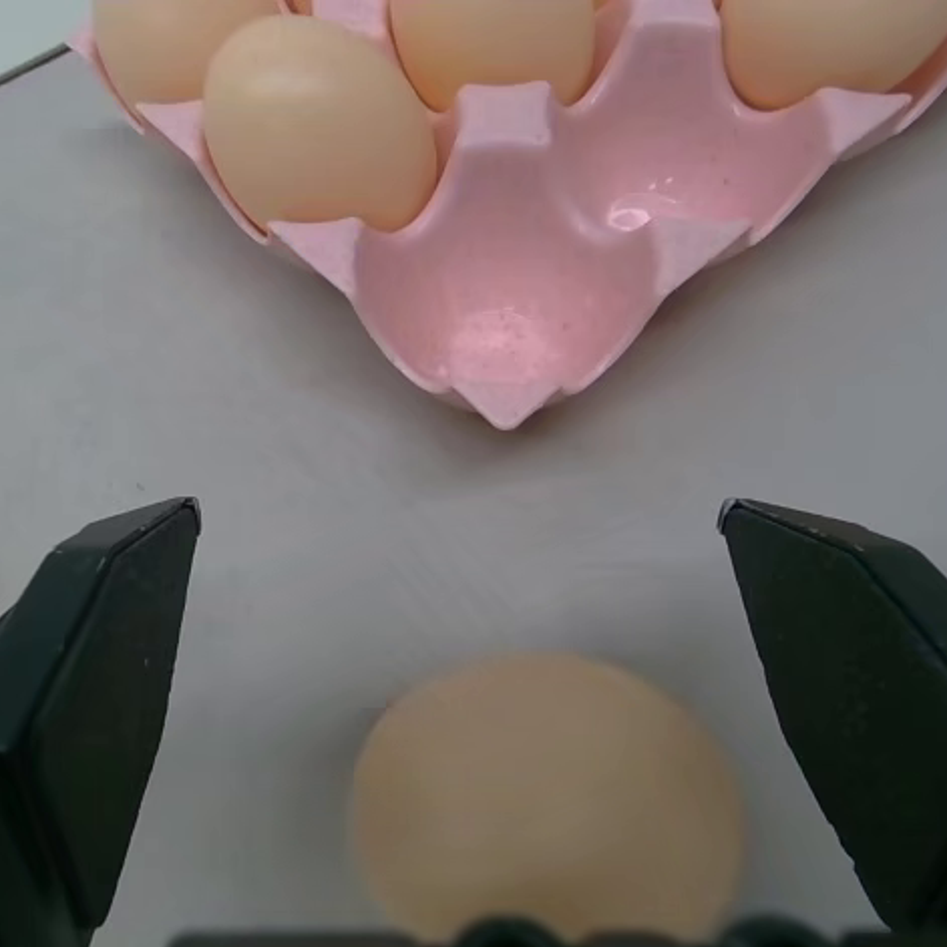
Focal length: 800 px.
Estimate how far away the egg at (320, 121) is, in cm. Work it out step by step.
Actual span ≈ 3.9 cm
Edge pixels: (203, 116), (430, 127)
Span in pixels = √((430 - 203)² + (127 - 116)²) = 227 px
Depth = focal length × actual span / span in pixels = 800 × 3.9 / 227 = 13.7 cm
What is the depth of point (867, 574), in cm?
7.4
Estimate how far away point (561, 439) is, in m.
0.140
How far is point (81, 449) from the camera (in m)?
0.146
